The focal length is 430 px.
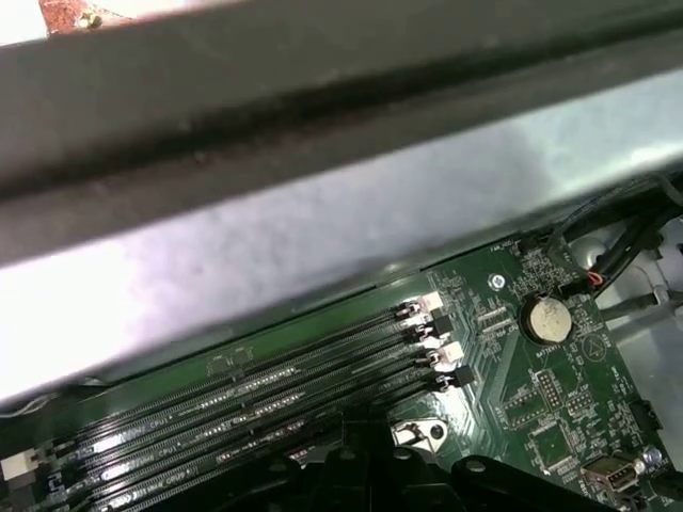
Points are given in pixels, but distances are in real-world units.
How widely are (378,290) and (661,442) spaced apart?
5.65 inches

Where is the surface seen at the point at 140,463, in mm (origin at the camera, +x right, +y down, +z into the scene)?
(-71, 72, 149)

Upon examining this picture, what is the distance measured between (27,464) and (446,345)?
0.151 metres

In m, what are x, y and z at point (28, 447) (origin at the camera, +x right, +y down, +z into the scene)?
(-0.101, 0.061, 0.136)

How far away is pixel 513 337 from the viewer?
18.5cm

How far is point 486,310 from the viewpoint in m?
0.186

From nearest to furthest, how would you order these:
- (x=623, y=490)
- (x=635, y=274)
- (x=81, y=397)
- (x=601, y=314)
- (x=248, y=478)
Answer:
1. (x=248, y=478)
2. (x=81, y=397)
3. (x=623, y=490)
4. (x=601, y=314)
5. (x=635, y=274)

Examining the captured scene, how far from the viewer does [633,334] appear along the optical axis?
0.698ft

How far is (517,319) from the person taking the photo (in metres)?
0.187

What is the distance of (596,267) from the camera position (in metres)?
0.212

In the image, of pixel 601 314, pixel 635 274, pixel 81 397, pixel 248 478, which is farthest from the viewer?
pixel 635 274

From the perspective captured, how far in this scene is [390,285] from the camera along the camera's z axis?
0.178 metres

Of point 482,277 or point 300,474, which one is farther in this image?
point 482,277

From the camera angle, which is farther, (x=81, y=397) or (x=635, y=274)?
(x=635, y=274)

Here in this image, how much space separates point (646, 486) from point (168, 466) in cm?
19.7

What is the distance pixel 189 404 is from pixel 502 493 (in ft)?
0.365

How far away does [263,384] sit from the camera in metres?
0.162

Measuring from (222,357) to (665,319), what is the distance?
221mm

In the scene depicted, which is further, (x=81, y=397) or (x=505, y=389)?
(x=505, y=389)

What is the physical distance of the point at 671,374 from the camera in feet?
0.687

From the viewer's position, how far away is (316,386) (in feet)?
0.541

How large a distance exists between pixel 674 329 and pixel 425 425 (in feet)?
0.491

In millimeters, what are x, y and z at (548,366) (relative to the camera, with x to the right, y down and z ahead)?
(92, 47, 185)
